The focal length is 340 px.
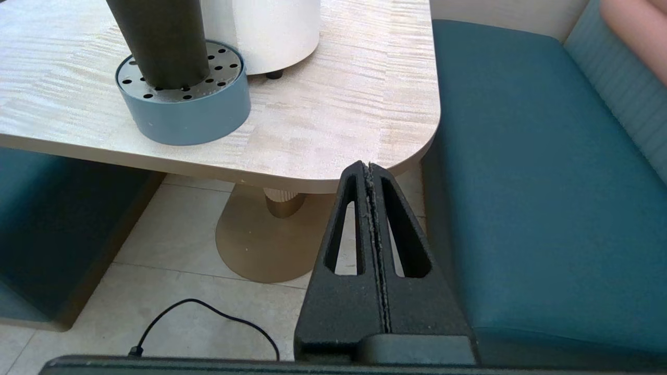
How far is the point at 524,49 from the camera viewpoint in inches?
43.83

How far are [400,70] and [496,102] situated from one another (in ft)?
2.072

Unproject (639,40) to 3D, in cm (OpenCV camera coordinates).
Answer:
(81.1, -39.2, 88.6)

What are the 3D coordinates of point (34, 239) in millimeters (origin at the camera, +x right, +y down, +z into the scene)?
(-634, 109, 705)

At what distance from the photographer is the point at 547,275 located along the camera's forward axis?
0.589 meters

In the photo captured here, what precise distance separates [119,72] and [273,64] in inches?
6.25

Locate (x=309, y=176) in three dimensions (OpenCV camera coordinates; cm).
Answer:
(-2.2, -1.1, 30.4)

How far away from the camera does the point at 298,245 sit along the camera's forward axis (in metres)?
1.076

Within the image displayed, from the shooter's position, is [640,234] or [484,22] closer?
[640,234]

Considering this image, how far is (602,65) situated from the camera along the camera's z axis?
1.028 meters

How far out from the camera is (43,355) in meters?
0.857

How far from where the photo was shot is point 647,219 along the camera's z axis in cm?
68.4

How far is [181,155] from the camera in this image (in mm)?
312

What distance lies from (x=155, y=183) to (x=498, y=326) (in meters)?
1.100

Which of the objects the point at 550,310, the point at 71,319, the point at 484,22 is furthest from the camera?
the point at 484,22

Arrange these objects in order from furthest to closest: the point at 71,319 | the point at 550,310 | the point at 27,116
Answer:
the point at 71,319 > the point at 550,310 > the point at 27,116

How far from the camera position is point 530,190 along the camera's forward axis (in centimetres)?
71.6

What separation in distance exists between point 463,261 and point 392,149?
40.7 centimetres

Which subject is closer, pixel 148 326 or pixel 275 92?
pixel 275 92

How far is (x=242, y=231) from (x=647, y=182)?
3.530ft

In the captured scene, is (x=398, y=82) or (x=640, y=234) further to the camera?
(x=640, y=234)

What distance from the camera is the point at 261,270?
1018 mm

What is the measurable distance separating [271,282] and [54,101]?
0.750 m
